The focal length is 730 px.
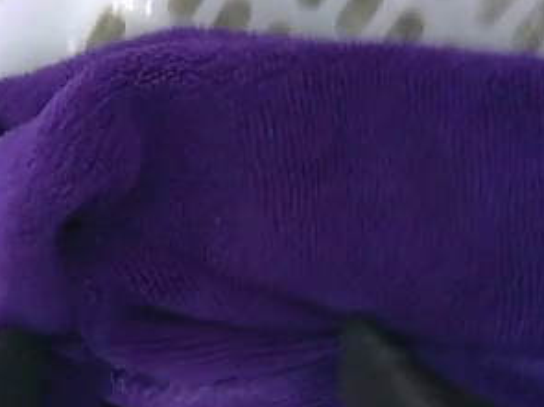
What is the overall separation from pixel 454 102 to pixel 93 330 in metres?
0.075

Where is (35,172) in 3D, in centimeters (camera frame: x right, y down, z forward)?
(-3.7, -0.5, 11.2)

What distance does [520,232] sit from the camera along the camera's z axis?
126 mm

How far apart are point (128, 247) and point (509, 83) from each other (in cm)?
7.0

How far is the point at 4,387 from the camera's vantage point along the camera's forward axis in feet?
0.387

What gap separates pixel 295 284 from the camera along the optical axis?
0.130 metres

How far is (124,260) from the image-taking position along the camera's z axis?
4.97 inches

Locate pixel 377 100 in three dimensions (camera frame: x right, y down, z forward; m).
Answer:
(0.017, -0.017, 0.123)

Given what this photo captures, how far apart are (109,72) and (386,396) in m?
0.067

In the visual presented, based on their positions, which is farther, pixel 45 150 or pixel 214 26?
pixel 214 26

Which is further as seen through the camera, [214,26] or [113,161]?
[214,26]

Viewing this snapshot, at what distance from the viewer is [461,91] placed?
123 mm

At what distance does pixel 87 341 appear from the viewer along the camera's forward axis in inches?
5.17

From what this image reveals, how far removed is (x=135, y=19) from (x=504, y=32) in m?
0.070

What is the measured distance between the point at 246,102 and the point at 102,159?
25 millimetres

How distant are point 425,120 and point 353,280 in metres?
0.030

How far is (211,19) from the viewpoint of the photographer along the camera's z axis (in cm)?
14.1

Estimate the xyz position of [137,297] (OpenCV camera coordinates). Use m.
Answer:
(-0.024, 0.017, 0.129)

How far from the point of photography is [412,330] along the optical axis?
13.4cm

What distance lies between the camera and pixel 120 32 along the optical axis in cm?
14.2
